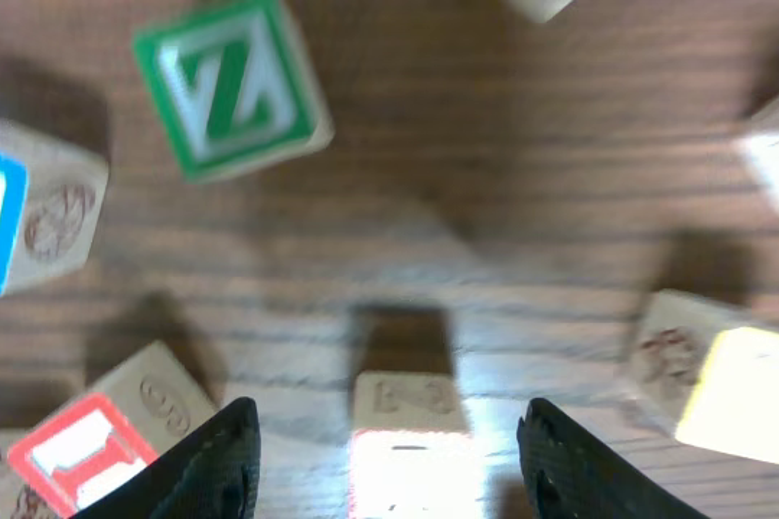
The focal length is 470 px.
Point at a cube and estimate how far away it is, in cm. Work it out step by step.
Location: (736, 382)
Edge pixels: (703, 447), (754, 324)
Size in pixels = sqrt((754 - 703)**2 + (447 - 324)**2) = 133 px
True size ~ 3.2 cm
Distance = focal length * true size / size in pixels = 470 * 3.2 / 133 = 11.3 cm
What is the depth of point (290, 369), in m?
0.14
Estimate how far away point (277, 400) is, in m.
0.14
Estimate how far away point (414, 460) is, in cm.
11.1
